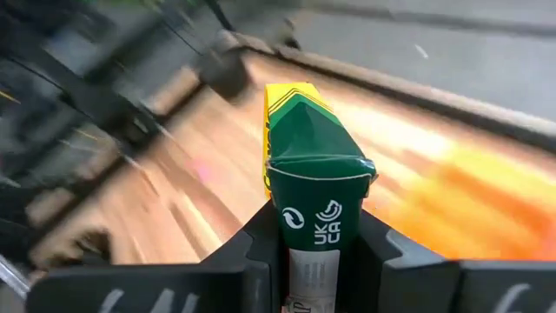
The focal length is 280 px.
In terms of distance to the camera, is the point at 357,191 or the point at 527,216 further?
the point at 527,216

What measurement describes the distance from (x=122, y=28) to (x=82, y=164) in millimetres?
483

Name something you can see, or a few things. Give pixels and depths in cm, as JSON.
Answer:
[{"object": "box", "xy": [308, 187], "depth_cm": 6.5}]

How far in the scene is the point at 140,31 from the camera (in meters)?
0.919

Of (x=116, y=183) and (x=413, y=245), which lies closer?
(x=413, y=245)

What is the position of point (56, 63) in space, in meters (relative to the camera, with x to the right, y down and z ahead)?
(-0.497, -0.203, 0.604)

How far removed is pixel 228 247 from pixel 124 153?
0.736 meters

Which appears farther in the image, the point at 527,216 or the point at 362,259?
the point at 527,216

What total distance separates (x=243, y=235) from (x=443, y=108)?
1.482 feet

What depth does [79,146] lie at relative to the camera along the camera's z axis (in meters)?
0.856

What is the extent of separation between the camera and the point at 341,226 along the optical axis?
68 mm

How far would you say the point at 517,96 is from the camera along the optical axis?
395 millimetres

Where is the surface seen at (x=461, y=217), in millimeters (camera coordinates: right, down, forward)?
(213, 74, 332)

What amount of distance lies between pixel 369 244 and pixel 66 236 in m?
0.774

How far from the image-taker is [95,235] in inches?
21.45

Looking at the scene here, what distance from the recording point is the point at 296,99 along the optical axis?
9.6cm

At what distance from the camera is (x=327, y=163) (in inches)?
2.52

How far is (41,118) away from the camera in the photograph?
93.9 centimetres
